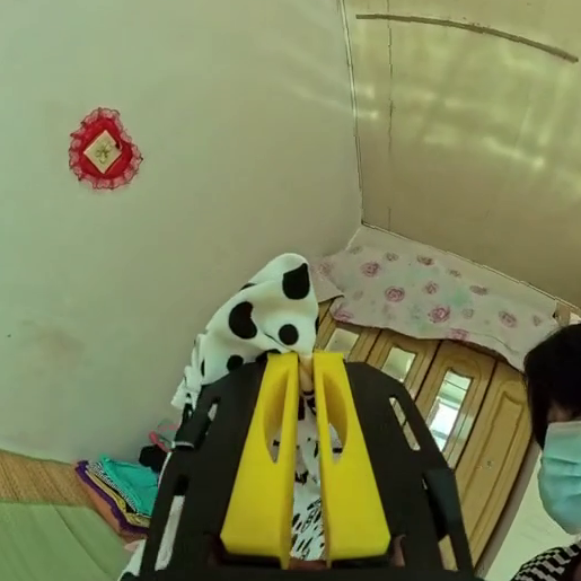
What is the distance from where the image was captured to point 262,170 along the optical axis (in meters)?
1.681

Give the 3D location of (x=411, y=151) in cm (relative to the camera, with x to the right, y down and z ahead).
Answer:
(80.8, -99.4, 205.5)

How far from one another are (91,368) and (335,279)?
1594 millimetres

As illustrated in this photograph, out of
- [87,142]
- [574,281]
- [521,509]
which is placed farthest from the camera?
[574,281]

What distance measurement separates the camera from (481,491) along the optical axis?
1.312 metres

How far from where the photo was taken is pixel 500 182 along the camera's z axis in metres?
1.758

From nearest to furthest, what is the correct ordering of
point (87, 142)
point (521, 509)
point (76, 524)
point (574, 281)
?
point (76, 524) → point (87, 142) → point (521, 509) → point (574, 281)

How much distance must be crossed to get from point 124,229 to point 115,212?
80 millimetres

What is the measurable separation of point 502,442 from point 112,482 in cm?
199.0

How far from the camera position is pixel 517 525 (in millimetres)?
1095

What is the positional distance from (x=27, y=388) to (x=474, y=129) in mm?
2519

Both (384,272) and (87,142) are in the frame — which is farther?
(384,272)

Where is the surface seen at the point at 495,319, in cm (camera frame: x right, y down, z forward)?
(123.8, 12.4, 168.5)

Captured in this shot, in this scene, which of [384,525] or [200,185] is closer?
[384,525]

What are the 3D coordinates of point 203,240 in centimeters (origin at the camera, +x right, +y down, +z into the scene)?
(-41.3, -24.7, 151.4)

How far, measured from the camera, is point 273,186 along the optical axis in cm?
180.2

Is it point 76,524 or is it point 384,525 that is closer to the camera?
point 384,525

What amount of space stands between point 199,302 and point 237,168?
0.697 m

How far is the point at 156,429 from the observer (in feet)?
4.620

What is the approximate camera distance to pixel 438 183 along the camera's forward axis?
6.924 feet

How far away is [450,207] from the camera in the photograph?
2.193 meters

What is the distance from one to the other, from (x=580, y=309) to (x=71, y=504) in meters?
3.362

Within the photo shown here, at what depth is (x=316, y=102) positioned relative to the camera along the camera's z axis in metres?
1.833
